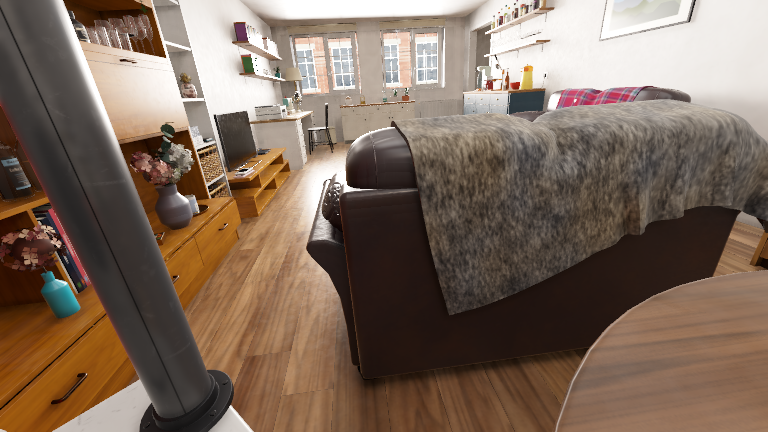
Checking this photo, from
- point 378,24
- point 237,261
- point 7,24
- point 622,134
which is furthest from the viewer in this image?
point 378,24

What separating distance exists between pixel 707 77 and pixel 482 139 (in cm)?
269.8

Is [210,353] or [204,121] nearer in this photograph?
[210,353]

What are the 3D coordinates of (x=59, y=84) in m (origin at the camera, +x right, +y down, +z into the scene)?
(-0.216, -0.088, 0.202)

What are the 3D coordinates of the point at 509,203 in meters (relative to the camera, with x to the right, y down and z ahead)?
(0.356, -0.035, 0.860)

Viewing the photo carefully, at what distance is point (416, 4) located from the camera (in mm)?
5330

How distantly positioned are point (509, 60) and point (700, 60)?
2.996m

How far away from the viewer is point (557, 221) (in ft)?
2.948

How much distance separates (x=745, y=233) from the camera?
6.509 ft

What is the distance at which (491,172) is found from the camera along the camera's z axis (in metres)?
0.825

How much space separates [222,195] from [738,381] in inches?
111.64

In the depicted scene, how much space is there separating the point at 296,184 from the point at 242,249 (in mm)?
1735

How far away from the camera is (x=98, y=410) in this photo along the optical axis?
343 mm

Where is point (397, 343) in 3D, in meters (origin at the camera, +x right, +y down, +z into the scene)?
(0.046, 0.433, 1.031)

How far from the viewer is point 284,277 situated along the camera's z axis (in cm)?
185.9

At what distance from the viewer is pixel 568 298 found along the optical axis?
1.040 m

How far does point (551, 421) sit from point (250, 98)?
16.269ft

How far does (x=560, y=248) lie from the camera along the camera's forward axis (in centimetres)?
93.7

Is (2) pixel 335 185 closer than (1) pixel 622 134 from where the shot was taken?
No

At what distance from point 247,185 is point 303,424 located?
2.467 metres

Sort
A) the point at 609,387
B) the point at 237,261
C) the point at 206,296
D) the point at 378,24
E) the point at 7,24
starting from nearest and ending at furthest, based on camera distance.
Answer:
the point at 7,24 → the point at 609,387 → the point at 206,296 → the point at 237,261 → the point at 378,24

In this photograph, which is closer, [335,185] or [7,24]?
[7,24]

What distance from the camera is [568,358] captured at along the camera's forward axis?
118.4 centimetres
